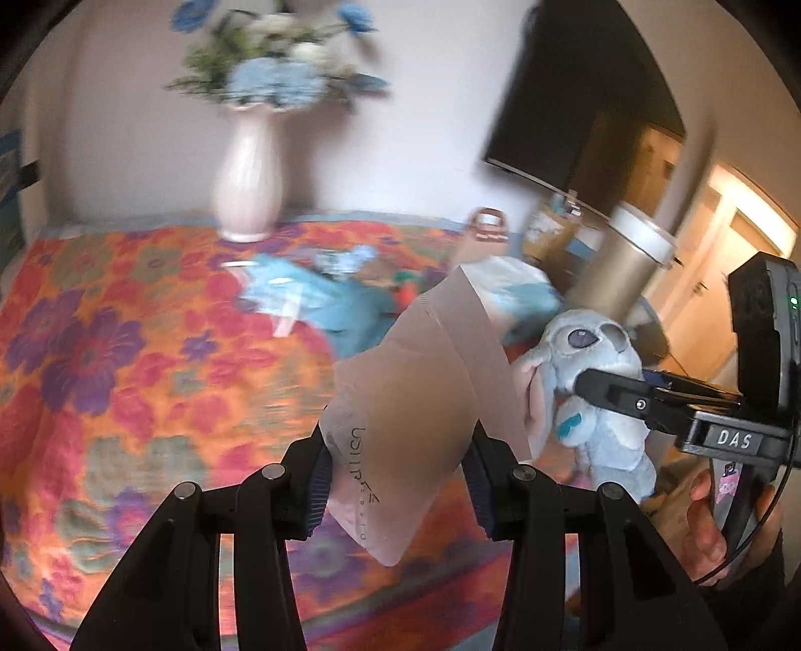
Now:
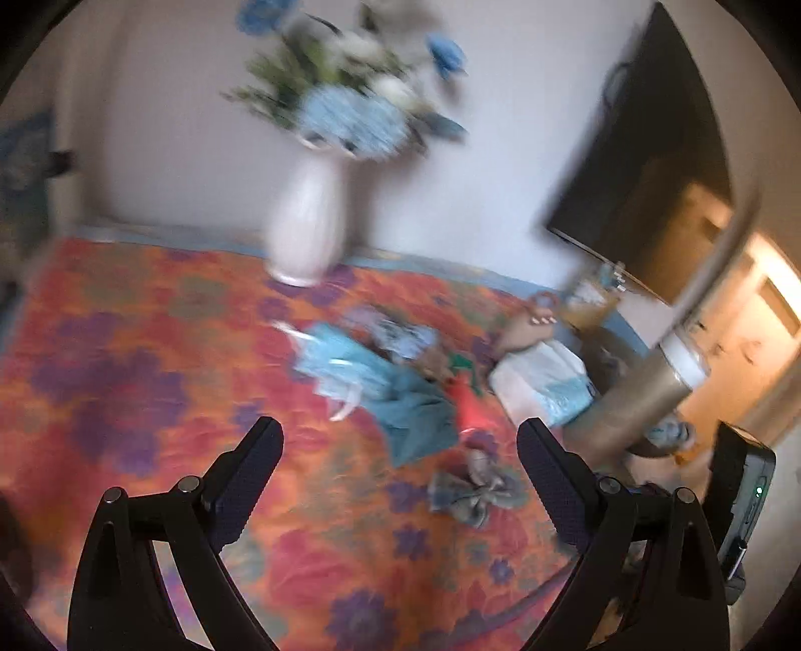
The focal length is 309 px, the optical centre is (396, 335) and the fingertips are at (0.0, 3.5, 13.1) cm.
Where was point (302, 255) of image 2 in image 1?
[246, 211]
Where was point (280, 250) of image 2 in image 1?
[225, 210]
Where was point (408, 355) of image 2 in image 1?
[348, 269]
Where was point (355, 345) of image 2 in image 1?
[295, 268]
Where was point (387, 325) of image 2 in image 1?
[329, 253]
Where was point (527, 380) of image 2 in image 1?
[479, 283]
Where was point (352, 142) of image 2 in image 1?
[276, 99]
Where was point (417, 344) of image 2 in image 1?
[356, 259]
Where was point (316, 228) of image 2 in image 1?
[256, 184]
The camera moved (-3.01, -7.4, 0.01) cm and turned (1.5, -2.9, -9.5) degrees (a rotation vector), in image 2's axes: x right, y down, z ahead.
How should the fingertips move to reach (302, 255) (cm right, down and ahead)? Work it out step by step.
In image 1: (246, 211)
Lens distortion: too large to triangulate
Depth ≈ 30.6 cm
Right of the camera ≈ -9.9 cm
Down from the camera ≈ -8.4 cm
Offset = (right, down, depth) - fingertips = (-9.9, -8.4, 30.6) - (0.0, 3.5, 13.1) = (-9.9, -11.9, 17.5) cm
If I closed now, would that point be between the fingertips? no
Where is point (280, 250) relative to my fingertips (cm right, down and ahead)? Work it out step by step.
In image 1: (225, 210)
Lens distortion: too large to triangulate
Depth ≈ 30.3 cm
Right of the camera ≈ -12.4 cm
Down from the camera ≈ -9.0 cm
Offset = (right, down, depth) - fingertips = (-12.4, -9.0, 30.3) - (0.0, 3.5, 13.1) = (-12.4, -12.5, 17.2) cm
If I closed now, would that point be between the fingertips? no
